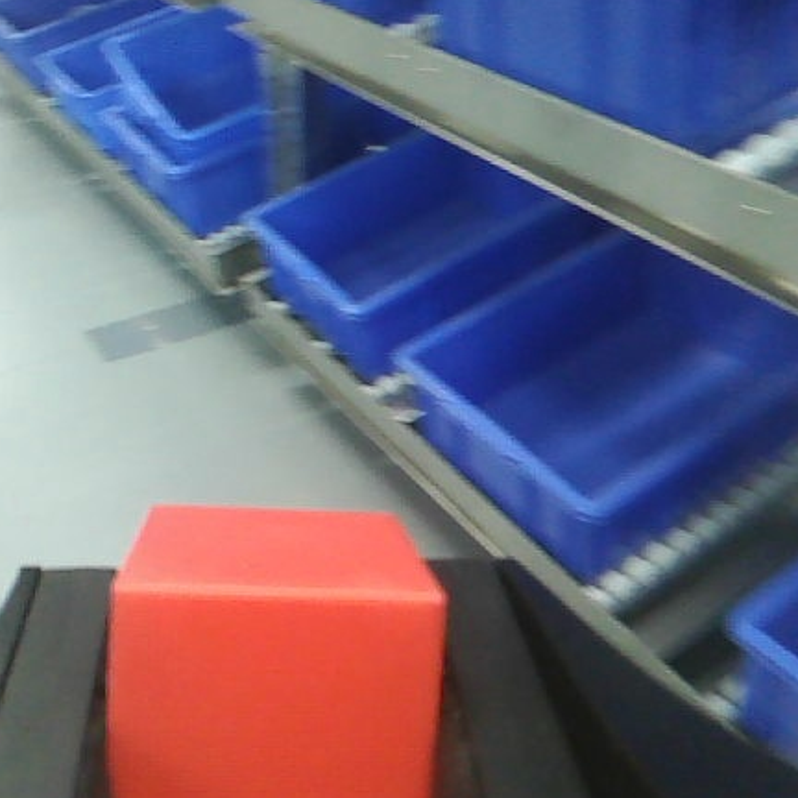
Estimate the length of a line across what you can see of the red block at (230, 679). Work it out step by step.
Real size ≈ 3.1 cm
Opposite edges: (109, 679), (440, 679)
Size in pixels = 440 - 109 = 331 px
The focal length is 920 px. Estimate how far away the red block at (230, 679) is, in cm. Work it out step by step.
Depth = focal length × real size / size in pixels = 920 × 3.1 / 331 = 8.6 cm
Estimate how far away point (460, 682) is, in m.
0.085
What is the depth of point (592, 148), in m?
0.816
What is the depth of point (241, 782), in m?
0.088
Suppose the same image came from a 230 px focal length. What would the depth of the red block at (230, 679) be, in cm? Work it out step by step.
Depth = focal length × real size / size in pixels = 230 × 3.1 / 331 = 2.2 cm
